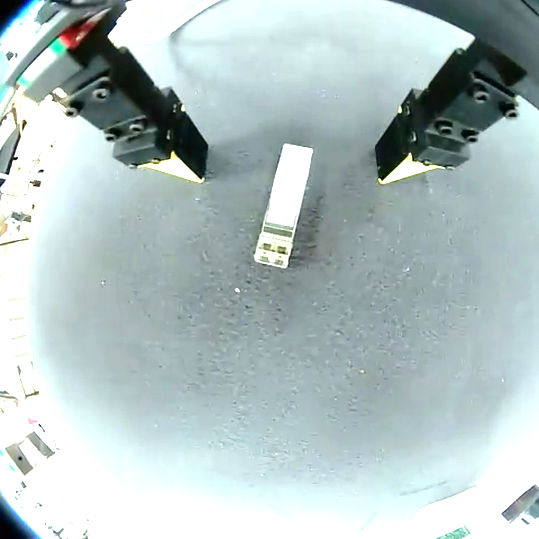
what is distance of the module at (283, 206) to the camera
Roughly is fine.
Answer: Around 9 cm
